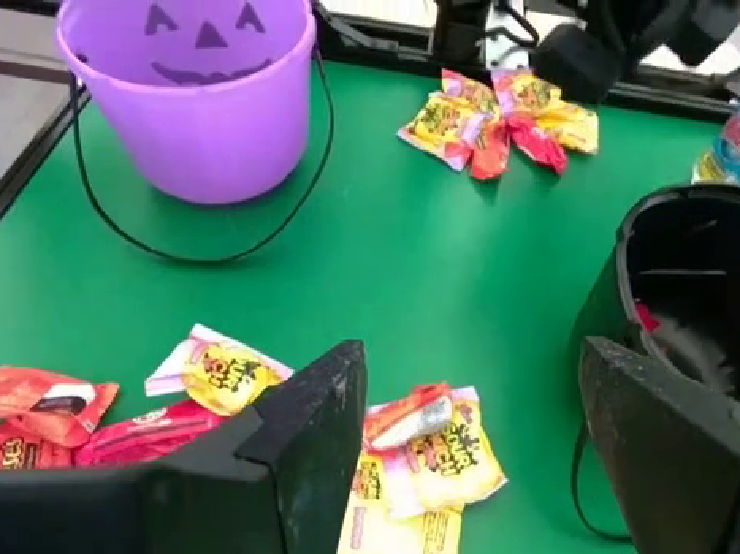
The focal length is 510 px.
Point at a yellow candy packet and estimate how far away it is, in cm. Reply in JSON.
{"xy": [442, 472], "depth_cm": 33.0}
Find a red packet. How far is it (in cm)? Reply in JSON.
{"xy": [149, 436], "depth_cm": 31.3}
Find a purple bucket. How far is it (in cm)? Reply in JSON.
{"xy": [192, 65], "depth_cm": 46.7}
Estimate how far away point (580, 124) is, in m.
0.562
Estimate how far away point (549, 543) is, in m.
0.321
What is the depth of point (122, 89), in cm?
31.6
